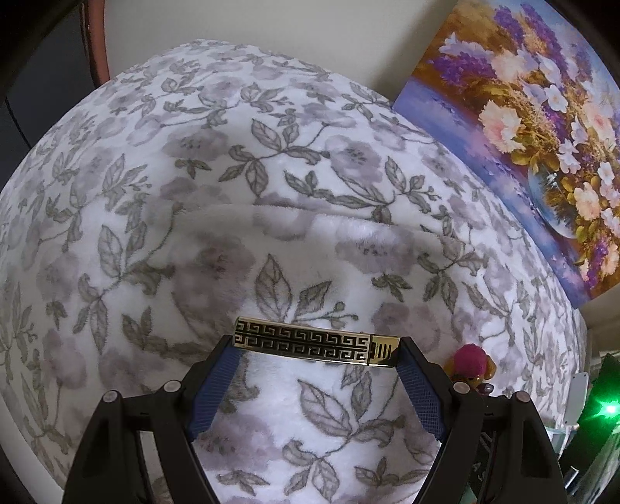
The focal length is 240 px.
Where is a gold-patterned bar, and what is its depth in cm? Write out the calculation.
Pixel: (285, 340)
Edge pixels: (313, 360), (317, 328)
Size in pixels = √((317 − 313)² + (360 − 328)²) = 32 px
Real size ≈ 1.4 cm
Depth = focal length × real size ÷ size in pixels = 240 × 1.4 ÷ 32 = 10.5 cm
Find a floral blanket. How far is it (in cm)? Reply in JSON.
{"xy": [224, 181], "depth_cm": 18.7}
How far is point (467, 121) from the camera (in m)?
0.241
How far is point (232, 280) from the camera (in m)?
0.162
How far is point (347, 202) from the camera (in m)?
0.207
